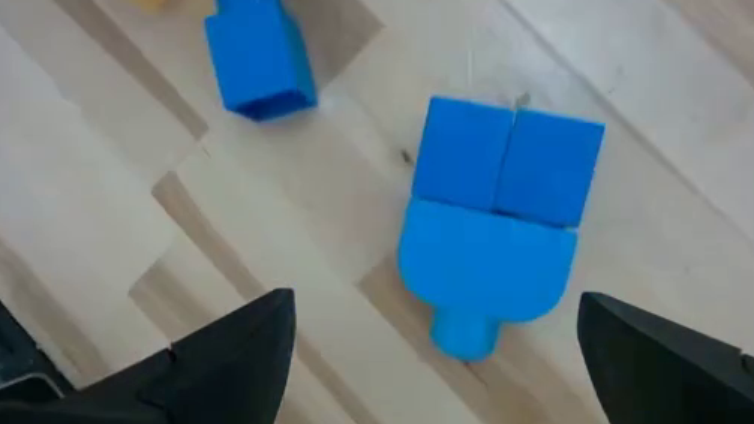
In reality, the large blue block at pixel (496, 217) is 5.8cm wide.
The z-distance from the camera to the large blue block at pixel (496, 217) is 17.6cm.
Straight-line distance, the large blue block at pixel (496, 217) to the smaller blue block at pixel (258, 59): 11.1cm.
